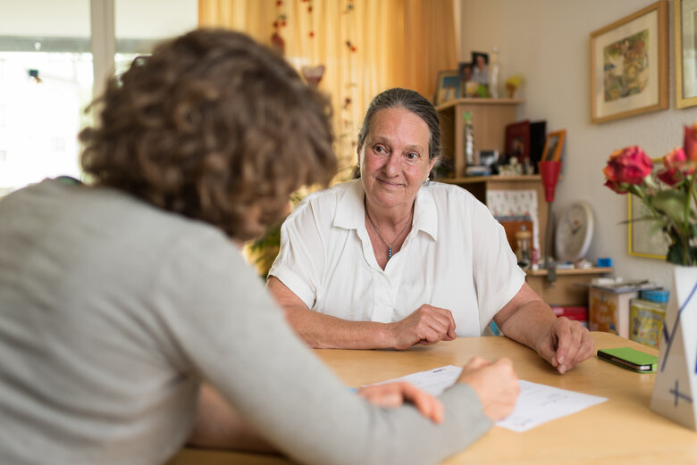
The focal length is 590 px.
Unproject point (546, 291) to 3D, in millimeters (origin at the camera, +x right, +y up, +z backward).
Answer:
(983, -293, -2908)

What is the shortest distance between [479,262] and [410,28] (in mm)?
3169

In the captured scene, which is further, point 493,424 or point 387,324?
point 387,324

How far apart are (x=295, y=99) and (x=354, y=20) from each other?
3.98 meters

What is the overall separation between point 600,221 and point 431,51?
2149 millimetres

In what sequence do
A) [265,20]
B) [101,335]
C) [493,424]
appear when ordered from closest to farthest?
[101,335]
[493,424]
[265,20]

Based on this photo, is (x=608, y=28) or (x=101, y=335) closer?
(x=101, y=335)

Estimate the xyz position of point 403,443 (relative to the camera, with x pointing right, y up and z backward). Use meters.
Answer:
(0.06, -0.24, -0.67)

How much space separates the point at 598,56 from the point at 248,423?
2.85 meters

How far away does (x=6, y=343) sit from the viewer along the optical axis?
0.61m

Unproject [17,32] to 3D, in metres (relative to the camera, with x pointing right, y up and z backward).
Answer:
(-1.93, 1.17, -3.41)

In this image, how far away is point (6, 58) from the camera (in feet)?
11.2

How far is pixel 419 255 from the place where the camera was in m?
1.75

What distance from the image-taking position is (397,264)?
1714 mm

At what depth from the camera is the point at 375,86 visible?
4402 millimetres

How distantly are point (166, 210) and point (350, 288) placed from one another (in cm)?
109

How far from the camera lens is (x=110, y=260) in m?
0.56

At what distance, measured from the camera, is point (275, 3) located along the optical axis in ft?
14.0

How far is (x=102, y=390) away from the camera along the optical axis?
59 cm

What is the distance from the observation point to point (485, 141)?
3650 mm

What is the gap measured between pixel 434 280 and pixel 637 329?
1.31 meters

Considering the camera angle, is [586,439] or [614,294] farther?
[614,294]

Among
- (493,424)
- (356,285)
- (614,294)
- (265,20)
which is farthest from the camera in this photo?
(265,20)
